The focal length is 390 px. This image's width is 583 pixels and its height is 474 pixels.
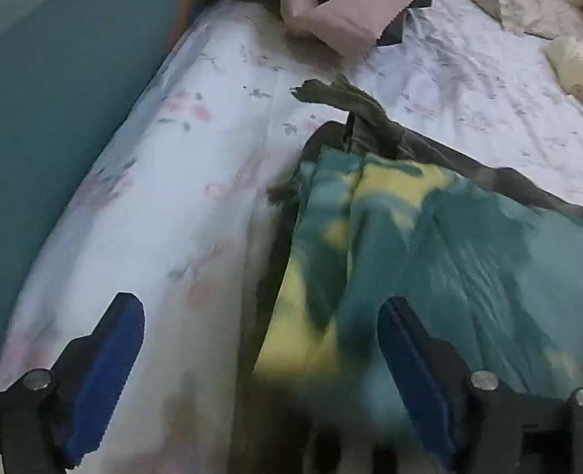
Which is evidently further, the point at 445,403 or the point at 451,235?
the point at 451,235

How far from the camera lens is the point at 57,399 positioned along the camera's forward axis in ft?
0.213

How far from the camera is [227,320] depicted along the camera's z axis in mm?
200

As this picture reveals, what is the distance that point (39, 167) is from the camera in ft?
0.560

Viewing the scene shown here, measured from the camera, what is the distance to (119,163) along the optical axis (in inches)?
9.28

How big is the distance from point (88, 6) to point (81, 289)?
15.8cm

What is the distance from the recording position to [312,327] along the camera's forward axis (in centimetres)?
12.5

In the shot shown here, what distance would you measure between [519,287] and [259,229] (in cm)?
15.0

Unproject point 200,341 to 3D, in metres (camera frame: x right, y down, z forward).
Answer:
(-0.045, 0.054, 0.190)

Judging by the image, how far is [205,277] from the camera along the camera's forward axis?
0.211 meters

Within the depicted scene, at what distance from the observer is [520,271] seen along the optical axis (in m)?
0.143

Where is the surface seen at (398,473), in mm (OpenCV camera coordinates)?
(42, 91, 126)

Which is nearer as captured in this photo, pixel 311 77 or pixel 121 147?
pixel 121 147

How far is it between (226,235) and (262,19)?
1.157ft

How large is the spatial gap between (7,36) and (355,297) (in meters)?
0.171

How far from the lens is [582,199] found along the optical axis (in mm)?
367

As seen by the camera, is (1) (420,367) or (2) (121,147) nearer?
(1) (420,367)
